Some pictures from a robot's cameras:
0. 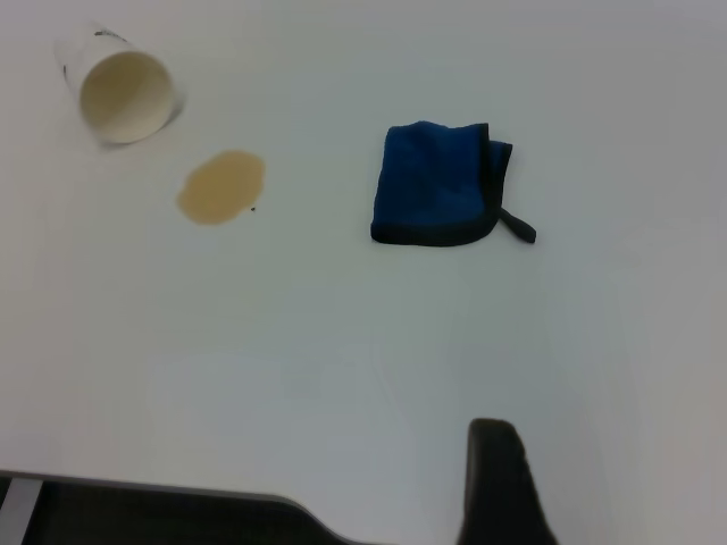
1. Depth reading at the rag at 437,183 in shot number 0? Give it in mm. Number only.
591
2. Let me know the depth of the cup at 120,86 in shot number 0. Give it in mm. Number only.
637
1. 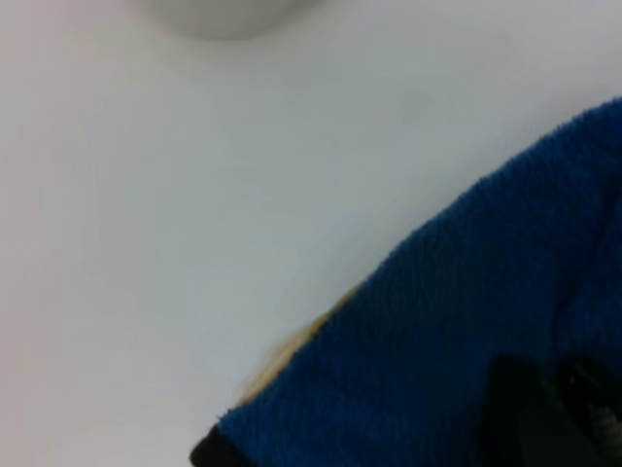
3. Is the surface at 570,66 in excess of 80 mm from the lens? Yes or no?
Yes.
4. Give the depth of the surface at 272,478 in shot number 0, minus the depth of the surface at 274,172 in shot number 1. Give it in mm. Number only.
330
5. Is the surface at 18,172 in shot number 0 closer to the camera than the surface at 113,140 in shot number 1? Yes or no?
No.
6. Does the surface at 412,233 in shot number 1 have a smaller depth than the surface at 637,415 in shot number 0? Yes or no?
Yes.
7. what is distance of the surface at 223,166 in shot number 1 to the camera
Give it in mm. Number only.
147
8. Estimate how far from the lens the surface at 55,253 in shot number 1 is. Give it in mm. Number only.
146
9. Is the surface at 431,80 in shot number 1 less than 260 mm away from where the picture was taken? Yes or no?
Yes.
